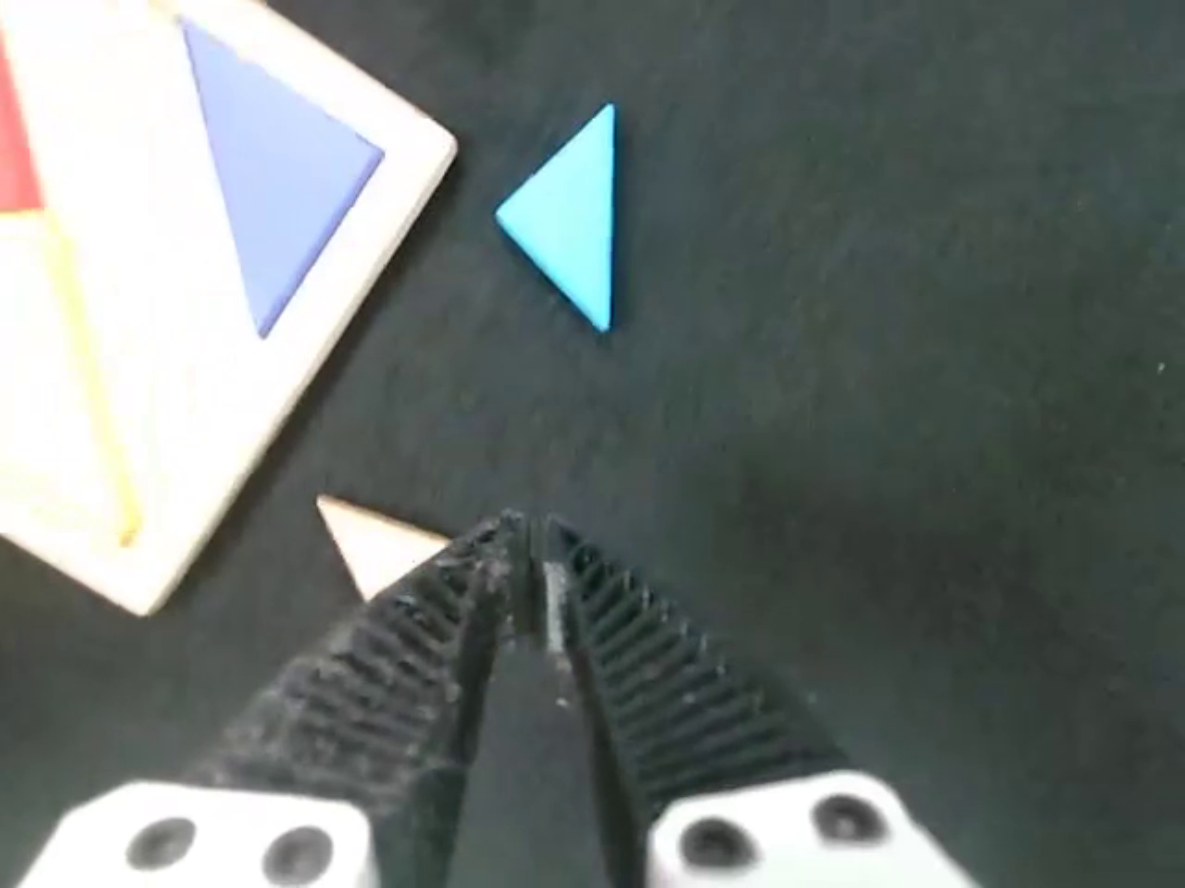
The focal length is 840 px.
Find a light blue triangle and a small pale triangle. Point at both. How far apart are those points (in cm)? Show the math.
Light blue triangle: at (576, 211), depth ≈ 18.0 cm
Small pale triangle: at (380, 544), depth ≈ 18.4 cm
Offset across the image ≈ 8.4 cm
Depth offset = 18.4 - 18.0 = 0.4 cm
Distance = sqrt(offset across the image^2 + depth offset^2) = sqrt(8.4^2 + 0.4^2) = 8.4 cm
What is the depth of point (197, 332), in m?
0.175
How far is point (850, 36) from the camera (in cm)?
19.2
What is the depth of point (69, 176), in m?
0.173
